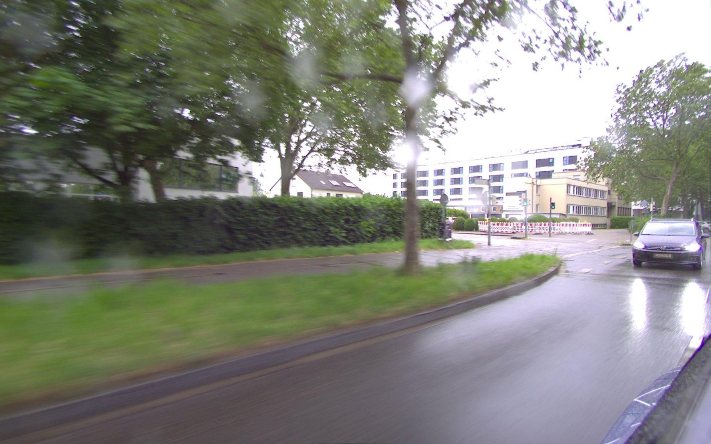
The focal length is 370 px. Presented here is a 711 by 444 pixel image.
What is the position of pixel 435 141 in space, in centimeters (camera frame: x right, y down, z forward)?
(276, -239, 1199)

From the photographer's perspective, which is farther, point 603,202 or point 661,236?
point 603,202

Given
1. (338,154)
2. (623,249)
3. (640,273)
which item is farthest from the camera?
(338,154)

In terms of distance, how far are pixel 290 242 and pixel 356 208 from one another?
394cm

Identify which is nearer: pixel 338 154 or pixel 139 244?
pixel 139 244

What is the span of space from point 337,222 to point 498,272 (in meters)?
9.71

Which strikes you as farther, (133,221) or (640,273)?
(133,221)

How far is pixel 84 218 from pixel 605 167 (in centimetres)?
4871

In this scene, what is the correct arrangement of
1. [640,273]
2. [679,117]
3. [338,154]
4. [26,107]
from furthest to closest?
[679,117], [338,154], [640,273], [26,107]

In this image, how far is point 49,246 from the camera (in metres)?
11.2

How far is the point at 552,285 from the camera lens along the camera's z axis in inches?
343

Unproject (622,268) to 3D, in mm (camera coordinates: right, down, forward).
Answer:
(8655, 1565, 11719)

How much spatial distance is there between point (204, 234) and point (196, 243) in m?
0.49

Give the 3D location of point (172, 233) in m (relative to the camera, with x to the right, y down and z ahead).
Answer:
(-6.48, 0.54, 13.40)

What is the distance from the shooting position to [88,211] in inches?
471

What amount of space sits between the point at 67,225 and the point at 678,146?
179 feet

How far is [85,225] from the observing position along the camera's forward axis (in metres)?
11.8

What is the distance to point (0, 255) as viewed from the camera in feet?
34.5

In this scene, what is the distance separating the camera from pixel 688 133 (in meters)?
34.8

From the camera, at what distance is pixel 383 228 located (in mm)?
19428

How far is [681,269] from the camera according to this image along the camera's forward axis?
11.5 meters

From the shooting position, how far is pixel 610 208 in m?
64.3

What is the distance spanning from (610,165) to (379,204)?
3369 cm
